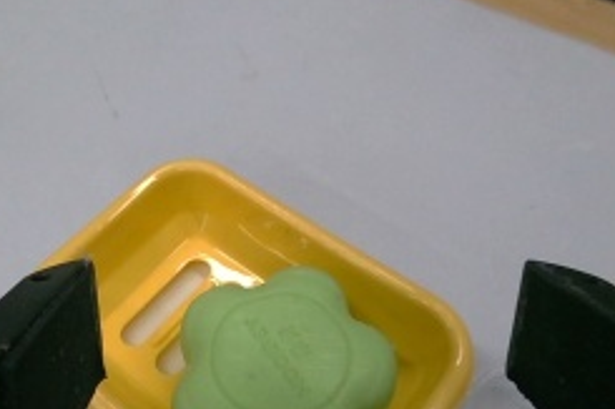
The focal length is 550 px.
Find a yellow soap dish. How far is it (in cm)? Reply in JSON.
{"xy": [430, 347], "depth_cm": 17.1}
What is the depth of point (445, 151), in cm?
25.0
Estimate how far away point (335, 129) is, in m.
0.260
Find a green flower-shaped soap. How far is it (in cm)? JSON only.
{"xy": [284, 375], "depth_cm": 14.7}
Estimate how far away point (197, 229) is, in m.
0.216
